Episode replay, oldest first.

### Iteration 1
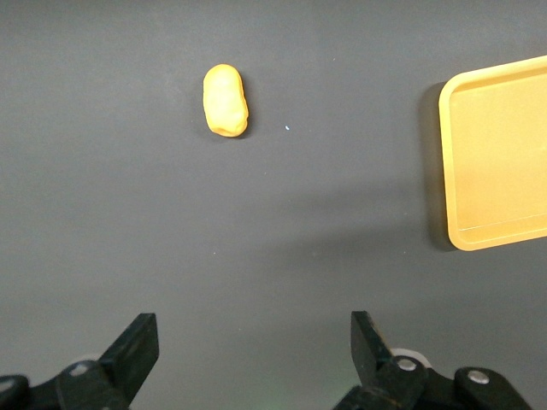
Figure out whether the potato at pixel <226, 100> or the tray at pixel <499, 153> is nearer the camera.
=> The potato.

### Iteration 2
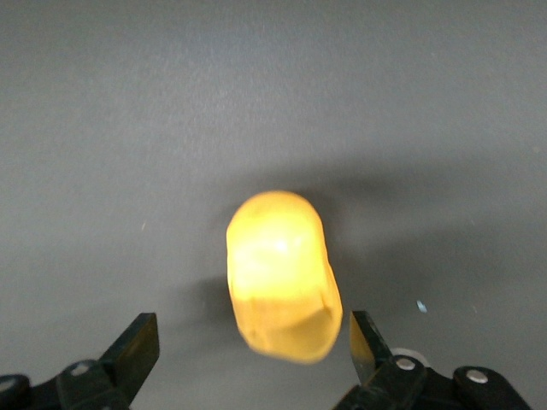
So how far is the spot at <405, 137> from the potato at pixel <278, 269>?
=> About 10.8cm.

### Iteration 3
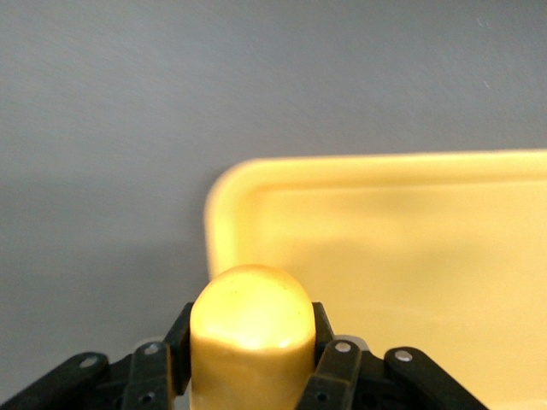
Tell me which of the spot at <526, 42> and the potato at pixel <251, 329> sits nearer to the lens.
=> The potato at pixel <251, 329>.
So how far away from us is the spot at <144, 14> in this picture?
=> About 20.2cm.
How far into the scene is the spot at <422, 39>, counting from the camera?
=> About 21.2cm.

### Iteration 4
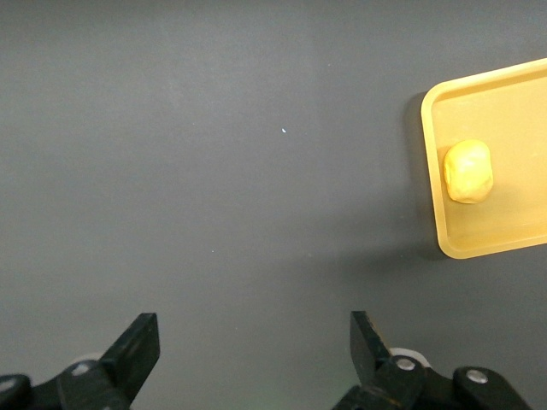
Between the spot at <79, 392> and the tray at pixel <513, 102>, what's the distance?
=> About 59.7cm.
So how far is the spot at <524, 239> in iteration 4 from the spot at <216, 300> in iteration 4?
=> About 50.0cm.
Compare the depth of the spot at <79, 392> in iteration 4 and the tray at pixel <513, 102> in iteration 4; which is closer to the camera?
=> The spot at <79, 392> in iteration 4.
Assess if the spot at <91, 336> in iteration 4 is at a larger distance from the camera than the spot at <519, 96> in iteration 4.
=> Yes.
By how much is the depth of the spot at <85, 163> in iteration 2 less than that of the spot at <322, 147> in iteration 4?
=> 30.8cm.
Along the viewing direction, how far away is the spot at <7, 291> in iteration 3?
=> About 24.1cm.
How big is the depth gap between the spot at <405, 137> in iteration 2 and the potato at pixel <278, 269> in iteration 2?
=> About 3.2cm.
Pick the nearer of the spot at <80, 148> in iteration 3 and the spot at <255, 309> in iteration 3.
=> The spot at <255, 309> in iteration 3.
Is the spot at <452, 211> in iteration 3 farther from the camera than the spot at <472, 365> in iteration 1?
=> No.
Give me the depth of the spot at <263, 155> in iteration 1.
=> About 49.7cm.
